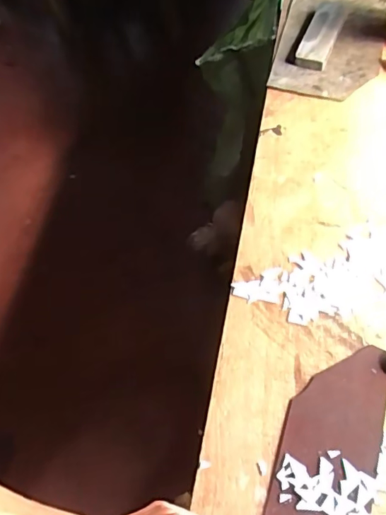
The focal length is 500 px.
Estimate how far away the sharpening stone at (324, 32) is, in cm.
82.0
